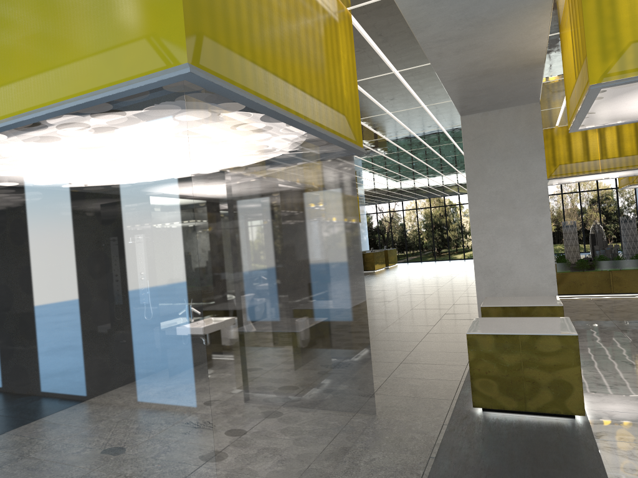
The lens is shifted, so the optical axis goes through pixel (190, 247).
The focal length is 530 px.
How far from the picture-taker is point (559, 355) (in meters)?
6.94

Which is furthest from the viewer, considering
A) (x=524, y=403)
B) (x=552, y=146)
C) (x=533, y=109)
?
(x=552, y=146)

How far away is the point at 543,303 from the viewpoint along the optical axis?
9.75 m

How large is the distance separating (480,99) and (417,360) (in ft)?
18.7

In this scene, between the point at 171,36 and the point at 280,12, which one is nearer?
the point at 171,36

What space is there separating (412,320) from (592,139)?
9.02m

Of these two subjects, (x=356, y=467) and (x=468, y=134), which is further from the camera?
(x=468, y=134)

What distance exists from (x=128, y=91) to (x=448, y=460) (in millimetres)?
5364

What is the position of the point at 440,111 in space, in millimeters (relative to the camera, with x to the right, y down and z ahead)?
(6841, -3703, 14463)

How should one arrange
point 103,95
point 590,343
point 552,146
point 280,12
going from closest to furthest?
point 103,95 < point 280,12 < point 590,343 < point 552,146

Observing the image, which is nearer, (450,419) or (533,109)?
(450,419)

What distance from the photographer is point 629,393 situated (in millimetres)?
7884

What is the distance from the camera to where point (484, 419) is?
7.29 meters

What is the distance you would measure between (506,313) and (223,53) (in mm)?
8364

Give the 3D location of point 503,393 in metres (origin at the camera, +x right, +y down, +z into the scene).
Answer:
(4.30, 2.01, 7.29)

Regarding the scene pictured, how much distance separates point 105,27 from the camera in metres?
4.15

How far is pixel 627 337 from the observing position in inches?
457

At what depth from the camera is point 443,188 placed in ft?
130

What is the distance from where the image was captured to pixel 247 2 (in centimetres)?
473

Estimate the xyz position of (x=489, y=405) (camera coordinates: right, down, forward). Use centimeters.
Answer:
(416, 221, 740)

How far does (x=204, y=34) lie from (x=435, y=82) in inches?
376

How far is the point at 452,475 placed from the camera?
5.69 m

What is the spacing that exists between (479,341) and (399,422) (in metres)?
1.59
